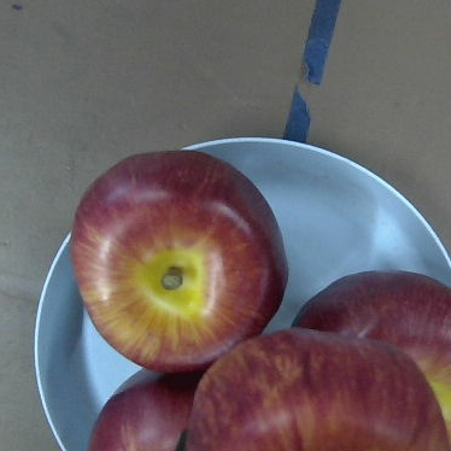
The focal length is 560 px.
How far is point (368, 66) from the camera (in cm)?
23.2
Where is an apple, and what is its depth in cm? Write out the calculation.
Location: (317, 446)
Edges: (187, 437), (447, 437)
Apparent size = 447 - 187 = 260 px
Actual size ≈ 5.8 cm
Distance from the camera = focal length · actual size / apparent size = 560 · 5.8 / 260 = 12.5 cm
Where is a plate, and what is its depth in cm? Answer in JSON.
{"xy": [344, 220], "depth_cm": 23.5}
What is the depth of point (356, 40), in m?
0.231
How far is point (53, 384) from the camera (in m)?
0.240
